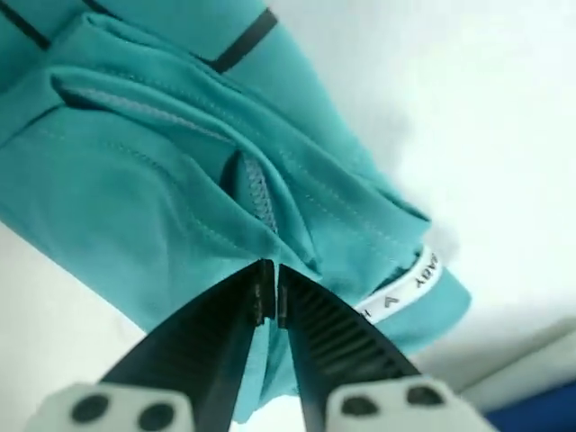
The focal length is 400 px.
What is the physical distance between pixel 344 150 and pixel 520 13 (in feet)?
0.198

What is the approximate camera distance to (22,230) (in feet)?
0.442

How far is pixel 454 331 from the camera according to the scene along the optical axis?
165 mm

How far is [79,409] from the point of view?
0.225 ft

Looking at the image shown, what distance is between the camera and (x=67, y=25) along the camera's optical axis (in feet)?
0.376

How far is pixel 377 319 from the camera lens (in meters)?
0.141

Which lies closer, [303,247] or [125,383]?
[125,383]

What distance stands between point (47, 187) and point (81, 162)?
15 mm

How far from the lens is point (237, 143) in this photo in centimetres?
12.1

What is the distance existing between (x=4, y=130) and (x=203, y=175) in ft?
0.196

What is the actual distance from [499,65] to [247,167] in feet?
0.261

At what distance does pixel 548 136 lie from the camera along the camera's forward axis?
0.127 metres

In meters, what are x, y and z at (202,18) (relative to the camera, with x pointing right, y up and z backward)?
(-0.026, 0.053, -0.110)

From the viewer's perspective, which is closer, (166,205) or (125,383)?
(125,383)

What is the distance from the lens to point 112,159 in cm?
12.5

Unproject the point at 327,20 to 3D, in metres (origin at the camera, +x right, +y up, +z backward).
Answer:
(0.008, 0.055, -0.115)

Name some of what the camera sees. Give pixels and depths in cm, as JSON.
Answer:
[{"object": "neck label", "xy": [405, 283], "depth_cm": 13.2}]
